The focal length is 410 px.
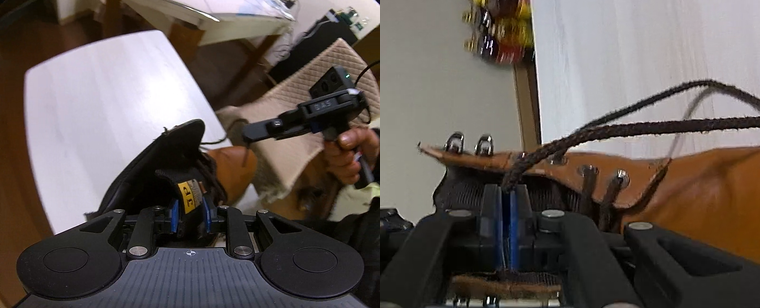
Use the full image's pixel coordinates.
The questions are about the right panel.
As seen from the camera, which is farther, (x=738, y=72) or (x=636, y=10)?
(x=636, y=10)

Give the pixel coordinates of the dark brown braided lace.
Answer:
(637, 128)

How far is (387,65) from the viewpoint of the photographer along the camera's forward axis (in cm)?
165.7

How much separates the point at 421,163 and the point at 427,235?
5.602ft

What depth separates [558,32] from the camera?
16.44 inches

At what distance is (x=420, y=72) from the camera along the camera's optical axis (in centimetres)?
173.0

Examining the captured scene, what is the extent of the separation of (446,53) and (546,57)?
1.521 metres

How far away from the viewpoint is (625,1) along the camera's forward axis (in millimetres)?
314

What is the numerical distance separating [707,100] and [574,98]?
17.0cm

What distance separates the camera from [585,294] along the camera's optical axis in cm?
6.6

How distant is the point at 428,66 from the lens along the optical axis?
175.4 cm

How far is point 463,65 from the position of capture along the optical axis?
6.038 feet

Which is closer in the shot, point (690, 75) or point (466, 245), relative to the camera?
point (466, 245)

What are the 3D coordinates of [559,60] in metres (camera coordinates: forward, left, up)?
(0.421, 0.011, 0.099)

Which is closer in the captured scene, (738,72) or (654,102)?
(738,72)

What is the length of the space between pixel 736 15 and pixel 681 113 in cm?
7.9

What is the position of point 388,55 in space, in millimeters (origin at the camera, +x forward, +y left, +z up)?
(1666, 825, 443)

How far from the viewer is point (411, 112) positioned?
168.7cm
